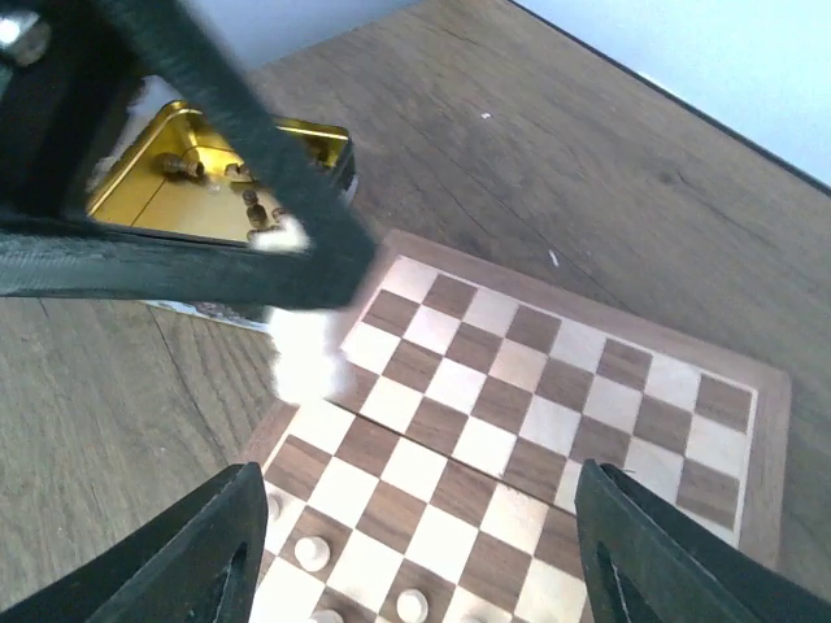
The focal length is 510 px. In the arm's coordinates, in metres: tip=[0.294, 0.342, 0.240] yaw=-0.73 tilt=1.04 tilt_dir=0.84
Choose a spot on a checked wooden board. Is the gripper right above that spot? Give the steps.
Checked wooden board: pixel (497, 379)
Going straight down, the gripper lands at: (422, 596)
Gap right in the picture ≈ 0.048 m
Gap up in the picture ≈ 0.120 m
Picture right, in the arm's axes = (cos(yaw), sin(yaw)) = (cos(-0.73), sin(-0.73)) = (0.745, -0.667)
Picture up, in the arm's axes = (-sin(yaw), cos(yaw)) = (0.667, 0.745)
Move = gap right × picture right + gap up × picture up = 0.048 × (0.745, -0.667) + 0.120 × (0.667, 0.745) = (0.116, 0.057) m
Target = tip + move = (0.294, 0.342) + (0.116, 0.057) = (0.410, 0.399) m
Distance to move = √(0.116² + 0.057²) = 0.129 m
Lined up (within 0.02 m)? 0.129 ≥ 0.02, so no
